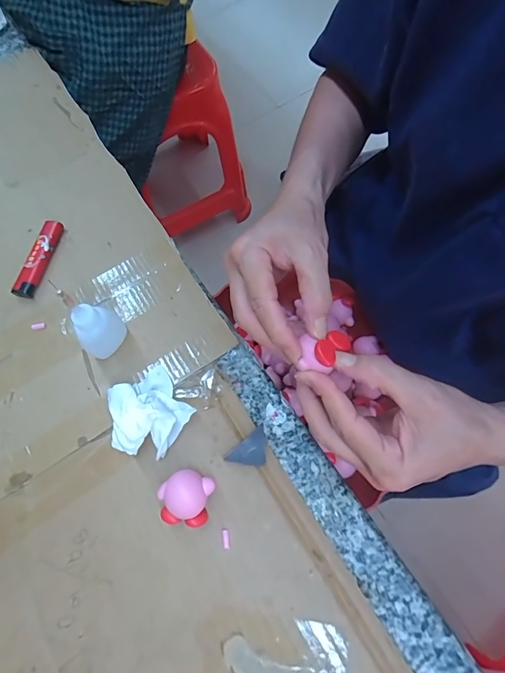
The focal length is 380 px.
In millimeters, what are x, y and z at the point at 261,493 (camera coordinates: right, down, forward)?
(5, 110, 290)

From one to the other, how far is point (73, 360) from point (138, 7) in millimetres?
557

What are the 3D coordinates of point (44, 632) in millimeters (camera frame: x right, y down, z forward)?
(-137, 191, 263)

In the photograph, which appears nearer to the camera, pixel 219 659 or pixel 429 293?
pixel 219 659

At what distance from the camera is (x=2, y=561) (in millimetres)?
270

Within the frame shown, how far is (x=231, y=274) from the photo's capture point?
25.8 cm

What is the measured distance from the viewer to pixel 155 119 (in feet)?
2.242

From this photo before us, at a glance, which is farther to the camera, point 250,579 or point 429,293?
point 429,293

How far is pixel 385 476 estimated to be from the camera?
235 mm

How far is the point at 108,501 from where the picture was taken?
284 millimetres

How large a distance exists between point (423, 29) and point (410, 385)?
219 millimetres

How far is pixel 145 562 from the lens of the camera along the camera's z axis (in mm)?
275

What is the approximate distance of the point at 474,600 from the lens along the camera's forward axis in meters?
0.934

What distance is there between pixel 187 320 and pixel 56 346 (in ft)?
0.373

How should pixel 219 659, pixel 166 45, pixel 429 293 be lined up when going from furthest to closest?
pixel 166 45
pixel 429 293
pixel 219 659

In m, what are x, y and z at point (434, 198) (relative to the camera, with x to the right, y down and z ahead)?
(0.131, -0.102, 0.275)

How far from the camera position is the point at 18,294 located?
1.042 feet

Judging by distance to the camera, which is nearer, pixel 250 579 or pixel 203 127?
pixel 250 579

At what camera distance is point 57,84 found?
38.3 cm

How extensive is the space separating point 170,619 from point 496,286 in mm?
301

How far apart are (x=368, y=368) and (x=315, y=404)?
0.045 metres

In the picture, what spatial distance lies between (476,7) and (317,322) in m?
0.193

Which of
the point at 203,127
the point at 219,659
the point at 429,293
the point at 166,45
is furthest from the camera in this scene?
the point at 203,127
